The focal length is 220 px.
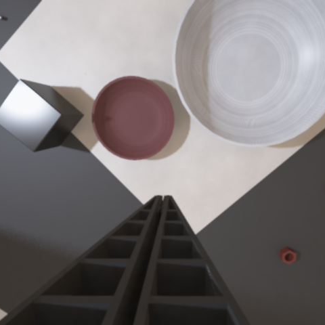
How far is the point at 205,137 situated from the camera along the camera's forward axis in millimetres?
292

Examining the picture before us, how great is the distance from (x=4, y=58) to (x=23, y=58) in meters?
0.02

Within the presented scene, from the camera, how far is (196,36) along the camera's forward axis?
25.0 cm

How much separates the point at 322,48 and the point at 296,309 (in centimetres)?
36.7

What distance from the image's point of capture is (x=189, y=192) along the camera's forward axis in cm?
30.9

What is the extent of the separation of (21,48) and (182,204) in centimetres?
28.5

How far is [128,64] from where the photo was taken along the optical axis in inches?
11.18

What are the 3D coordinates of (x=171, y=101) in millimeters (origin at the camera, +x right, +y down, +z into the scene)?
(13, -78, 288)

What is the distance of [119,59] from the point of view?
284mm

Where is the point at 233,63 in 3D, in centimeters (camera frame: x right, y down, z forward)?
(8.7, -12.1, 26.7)

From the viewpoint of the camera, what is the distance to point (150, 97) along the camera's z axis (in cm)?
28.2

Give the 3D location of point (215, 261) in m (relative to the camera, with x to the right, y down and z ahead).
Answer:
(0.080, 0.147, 0.328)

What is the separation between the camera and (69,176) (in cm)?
32.2

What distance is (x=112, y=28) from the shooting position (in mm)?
278

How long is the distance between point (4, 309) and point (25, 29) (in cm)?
41.5

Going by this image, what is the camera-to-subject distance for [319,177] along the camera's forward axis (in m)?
0.29
